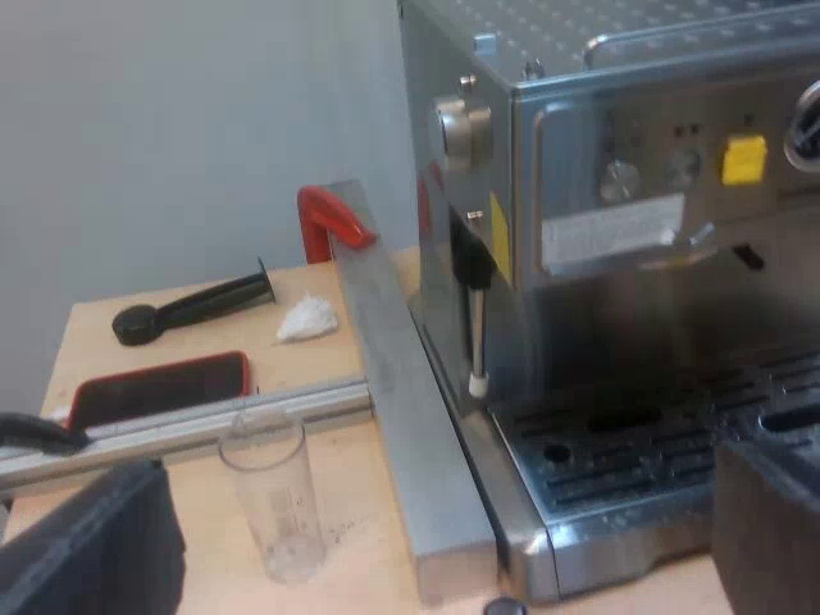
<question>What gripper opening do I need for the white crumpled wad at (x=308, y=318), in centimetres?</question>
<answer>Around 4.9 centimetres.</answer>
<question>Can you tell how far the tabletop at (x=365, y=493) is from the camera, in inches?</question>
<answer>Around 22.5 inches.</answer>
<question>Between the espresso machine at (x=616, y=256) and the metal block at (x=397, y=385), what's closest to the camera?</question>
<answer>The espresso machine.</answer>
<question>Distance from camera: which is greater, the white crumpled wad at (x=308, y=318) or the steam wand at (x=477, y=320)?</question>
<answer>The white crumpled wad.</answer>
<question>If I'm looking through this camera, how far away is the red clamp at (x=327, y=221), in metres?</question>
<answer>Around 0.799 metres.</answer>
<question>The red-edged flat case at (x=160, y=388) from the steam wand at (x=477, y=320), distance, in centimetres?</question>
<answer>Around 31.4 centimetres.</answer>
